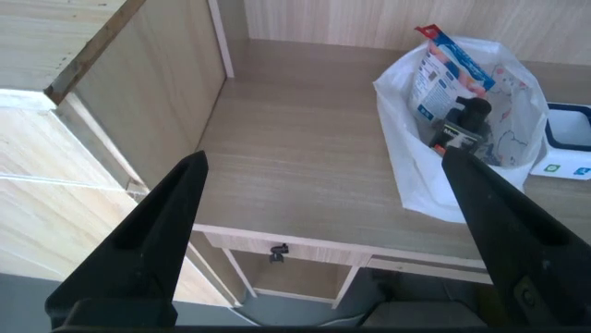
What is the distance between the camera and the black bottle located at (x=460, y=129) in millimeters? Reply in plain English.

From where the picture was taken, the black bottle located at (x=460, y=129) is about 431 mm away.

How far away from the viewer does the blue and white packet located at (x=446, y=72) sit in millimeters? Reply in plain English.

Looking through the camera, the blue and white packet located at (x=446, y=72) is about 490 mm away.

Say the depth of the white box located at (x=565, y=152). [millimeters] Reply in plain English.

From the viewpoint of this photo, the white box located at (x=565, y=152) is 462 mm away.

